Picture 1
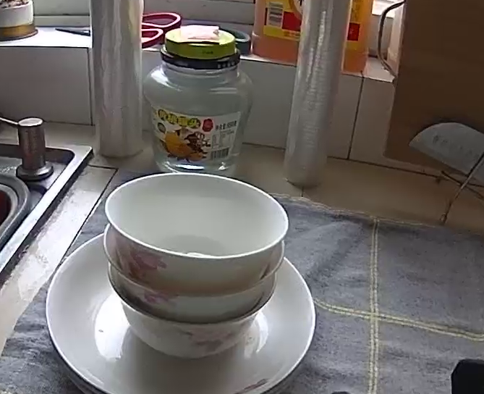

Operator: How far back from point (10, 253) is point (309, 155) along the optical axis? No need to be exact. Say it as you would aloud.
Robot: fifteen centimetres
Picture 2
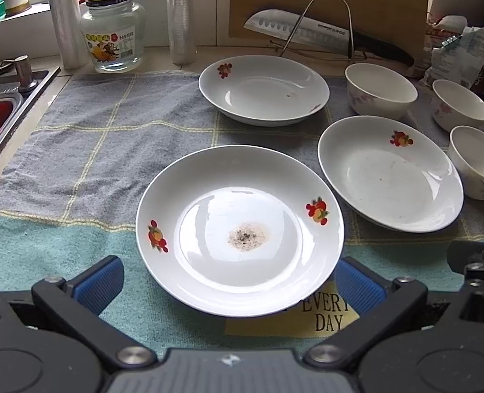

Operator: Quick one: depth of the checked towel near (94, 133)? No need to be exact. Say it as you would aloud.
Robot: forty centimetres
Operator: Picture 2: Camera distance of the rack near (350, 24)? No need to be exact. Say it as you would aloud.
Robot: forty-five centimetres
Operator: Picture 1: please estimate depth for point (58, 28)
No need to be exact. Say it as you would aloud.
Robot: seventy-two centimetres
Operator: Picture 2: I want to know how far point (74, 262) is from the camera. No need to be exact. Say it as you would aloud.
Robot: twenty-seven centimetres
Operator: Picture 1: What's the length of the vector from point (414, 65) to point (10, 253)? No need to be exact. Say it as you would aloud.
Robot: forty-four centimetres
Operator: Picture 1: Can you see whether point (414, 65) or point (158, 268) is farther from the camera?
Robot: point (414, 65)
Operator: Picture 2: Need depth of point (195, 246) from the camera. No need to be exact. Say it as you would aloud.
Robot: twenty-nine centimetres
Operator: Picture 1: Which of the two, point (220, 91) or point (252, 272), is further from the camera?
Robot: point (220, 91)
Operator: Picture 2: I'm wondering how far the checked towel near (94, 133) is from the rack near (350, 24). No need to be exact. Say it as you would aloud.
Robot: forty-two centimetres
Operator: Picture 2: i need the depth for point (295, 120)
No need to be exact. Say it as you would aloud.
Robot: thirty-nine centimetres
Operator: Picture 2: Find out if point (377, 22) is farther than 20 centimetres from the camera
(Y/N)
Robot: Y
